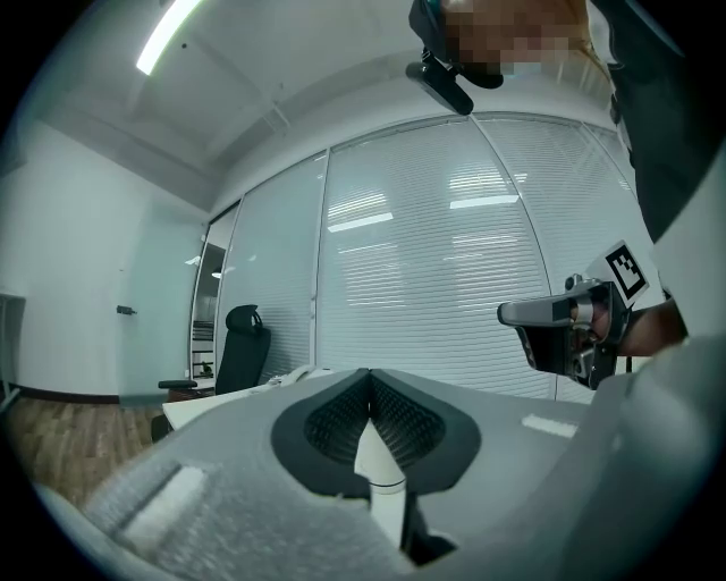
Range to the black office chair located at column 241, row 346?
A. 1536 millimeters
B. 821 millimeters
B
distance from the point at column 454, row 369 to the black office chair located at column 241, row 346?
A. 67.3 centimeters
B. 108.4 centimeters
B
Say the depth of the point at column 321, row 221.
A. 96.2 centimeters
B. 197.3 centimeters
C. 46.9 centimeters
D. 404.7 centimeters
A
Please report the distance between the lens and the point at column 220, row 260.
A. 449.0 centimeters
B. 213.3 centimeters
B
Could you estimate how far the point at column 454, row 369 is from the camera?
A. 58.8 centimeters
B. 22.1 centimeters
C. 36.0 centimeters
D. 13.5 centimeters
A
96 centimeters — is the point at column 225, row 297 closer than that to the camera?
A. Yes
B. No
B
